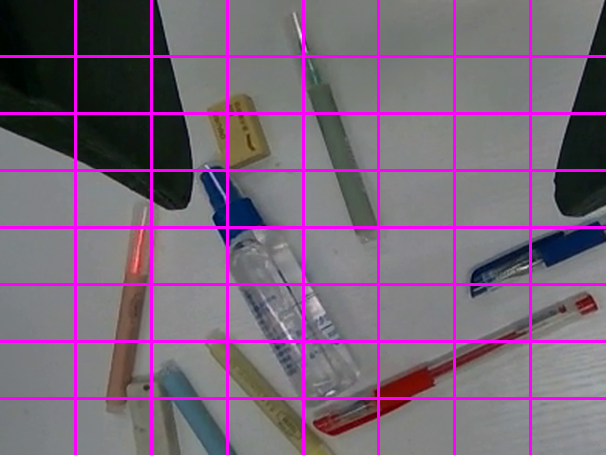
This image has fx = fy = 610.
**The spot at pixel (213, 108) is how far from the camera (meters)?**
0.318 meters

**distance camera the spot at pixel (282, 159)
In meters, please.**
0.316 meters

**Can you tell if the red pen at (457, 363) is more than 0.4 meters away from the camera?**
no

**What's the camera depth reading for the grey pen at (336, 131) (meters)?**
0.301 meters

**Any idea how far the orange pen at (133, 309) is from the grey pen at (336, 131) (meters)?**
0.150 meters

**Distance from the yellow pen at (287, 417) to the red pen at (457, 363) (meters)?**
0.093 meters

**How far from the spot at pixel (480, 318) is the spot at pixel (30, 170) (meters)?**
0.270 meters

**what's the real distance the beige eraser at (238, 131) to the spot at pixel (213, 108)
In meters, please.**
0.019 meters

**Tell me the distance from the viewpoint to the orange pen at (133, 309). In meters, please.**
0.342 meters

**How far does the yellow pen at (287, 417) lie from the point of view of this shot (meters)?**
0.308 meters

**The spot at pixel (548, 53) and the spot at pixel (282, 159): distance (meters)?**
0.137 meters

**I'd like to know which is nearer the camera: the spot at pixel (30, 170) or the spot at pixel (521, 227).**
the spot at pixel (521, 227)

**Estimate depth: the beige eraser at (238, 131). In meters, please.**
0.313 meters

